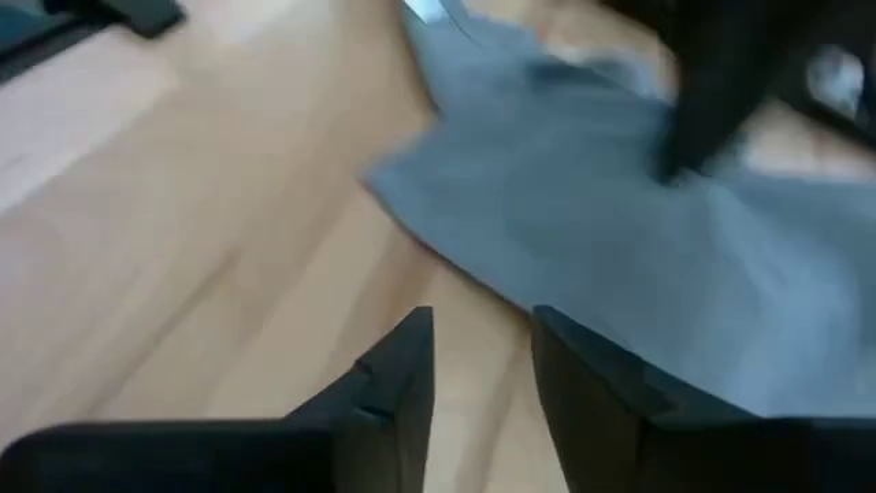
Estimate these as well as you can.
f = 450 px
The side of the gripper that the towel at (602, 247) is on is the right.
